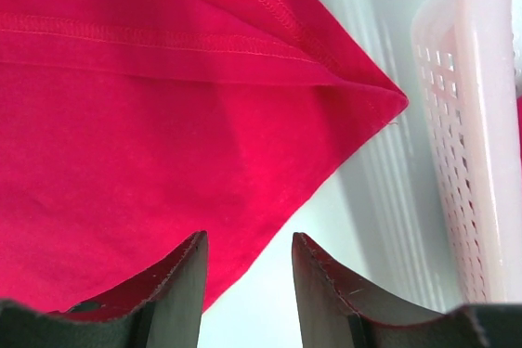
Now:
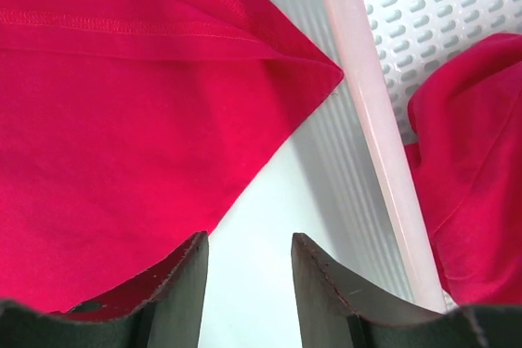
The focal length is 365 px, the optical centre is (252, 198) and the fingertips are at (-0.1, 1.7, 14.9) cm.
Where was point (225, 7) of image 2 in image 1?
[271, 16]
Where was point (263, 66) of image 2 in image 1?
[313, 91]
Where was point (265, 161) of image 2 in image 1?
[307, 197]
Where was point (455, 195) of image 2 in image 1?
out of view
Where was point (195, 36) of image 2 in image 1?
[237, 54]
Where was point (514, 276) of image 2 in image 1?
out of view
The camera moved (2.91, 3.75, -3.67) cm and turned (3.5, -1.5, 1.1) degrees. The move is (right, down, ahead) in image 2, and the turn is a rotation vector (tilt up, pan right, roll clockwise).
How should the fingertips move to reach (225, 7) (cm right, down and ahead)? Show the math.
Match in image 1: (271, 16)
Lens distortion: small
Corrected for the turn = (271, 16) rotated by (-3.5, 1.5, -1.1) degrees = (277, 42)
Shift in x = 277 - 225 = 52 px
Pixels from centre = 277 - 252 = 25 px
Depth = (focal length × move right - pixels from centre × move ahead) / shift = (365 × 2.91 - 25 × (-3.67)) / 52 = (1062.15 - (-91.75)) / 52 = 1153.9 / 52 = 22.2 cm
Right of the camera ≈ -1.7 cm
Down from the camera ≈ -11.8 cm
Offset = (right, down, depth) - fingertips = (-1.7, -11.8, 22.2) - (-0.1, 1.7, 14.9) = (-1.6, -13.5, 7.3) cm
If I closed now, would that point be between the fingertips? no
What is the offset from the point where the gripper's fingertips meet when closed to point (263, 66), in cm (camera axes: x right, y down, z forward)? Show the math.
Match in image 1: (313, 91)
Lens distortion: small
Corrected for the turn = (313, 91) rotated by (-3.5, 1.5, -1.1) degrees = (320, 113)
Shift in x = 320 - 263 = 57 px
Pixels from centre = 320 - 252 = 68 px
Depth = (focal length × move right - pixels from centre × move ahead) / shift = (365 × 2.91 - 68 × (-3.67)) / 57 = (1062.15 - (-249.56)) / 57 = 1311.71 / 57 = 23.0 cm
Right of the camera = (x - centre x) × depth / focal length = (263 - 252) × 23.0 / 365 = 0.7 cm
Down from the camera = (y - centre y) × depth / focal length = (66 - 198) × 23.0 / 365 = -8.3 cm
Offset = (right, down, depth) - fingertips = (0.7, -8.3, 23.0) - (-0.1, 1.7, 14.9) = (0.8, -10.0, 8.1) cm
If I closed now, would that point be between the fingertips? no
